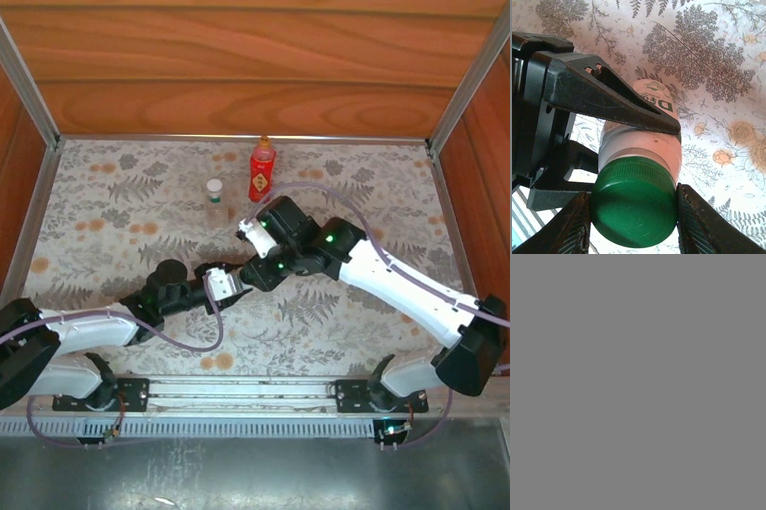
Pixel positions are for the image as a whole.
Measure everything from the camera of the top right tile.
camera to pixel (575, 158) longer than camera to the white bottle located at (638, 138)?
Yes.

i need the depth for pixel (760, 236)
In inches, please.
9.9 inches.

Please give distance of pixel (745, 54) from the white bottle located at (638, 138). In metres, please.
0.231 metres.

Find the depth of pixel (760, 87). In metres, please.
0.263 metres.

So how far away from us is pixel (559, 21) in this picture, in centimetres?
32.6 centimetres.

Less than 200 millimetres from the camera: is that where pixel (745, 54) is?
No.

